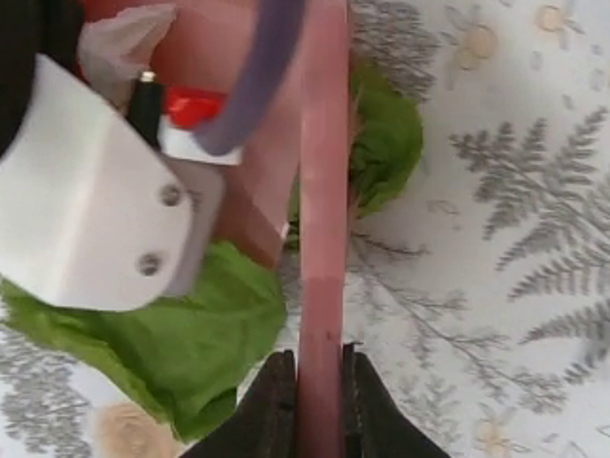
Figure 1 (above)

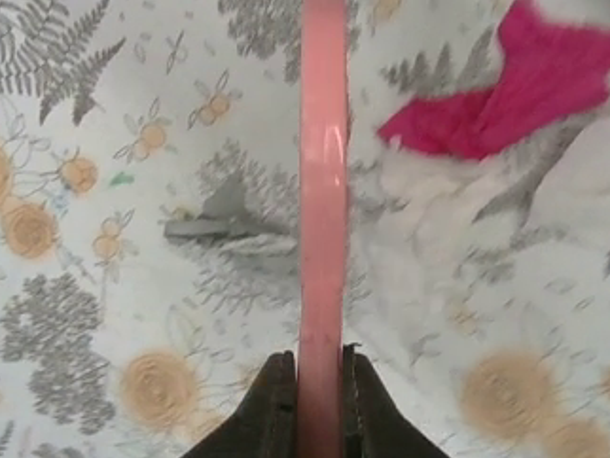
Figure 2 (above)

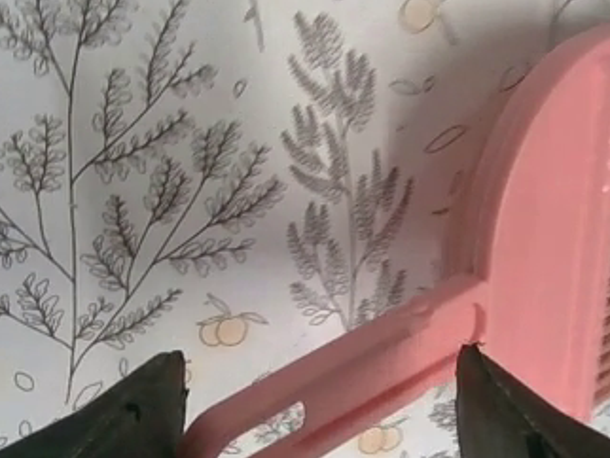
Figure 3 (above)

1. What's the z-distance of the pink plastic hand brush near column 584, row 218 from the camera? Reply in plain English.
0.203 m, roughly.
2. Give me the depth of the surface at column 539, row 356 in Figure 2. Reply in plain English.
The surface at column 539, row 356 in Figure 2 sits about 0.341 m away.
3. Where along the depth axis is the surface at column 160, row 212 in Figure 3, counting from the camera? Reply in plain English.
I'd estimate 0.193 m.
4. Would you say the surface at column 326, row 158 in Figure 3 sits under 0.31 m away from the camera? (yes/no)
Yes
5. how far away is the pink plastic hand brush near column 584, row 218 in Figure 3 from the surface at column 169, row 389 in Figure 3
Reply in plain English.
approx 0.129 m
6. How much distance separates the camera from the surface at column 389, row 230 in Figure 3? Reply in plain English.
The camera is 0.212 m from the surface at column 389, row 230 in Figure 3.
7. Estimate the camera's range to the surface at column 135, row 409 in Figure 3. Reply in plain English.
Close to 0.109 m.
